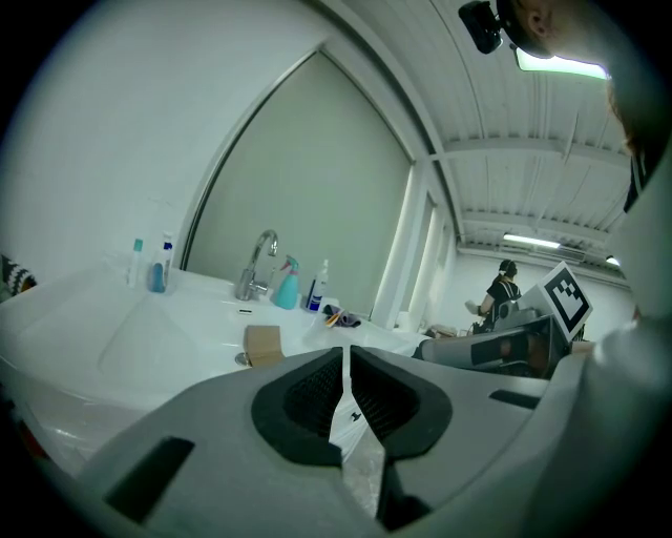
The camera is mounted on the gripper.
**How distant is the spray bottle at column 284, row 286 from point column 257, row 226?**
Straight line: 37.1 centimetres.

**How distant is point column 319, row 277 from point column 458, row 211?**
Straight line: 306.8 centimetres.

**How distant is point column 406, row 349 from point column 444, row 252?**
Straight line: 302.4 centimetres.

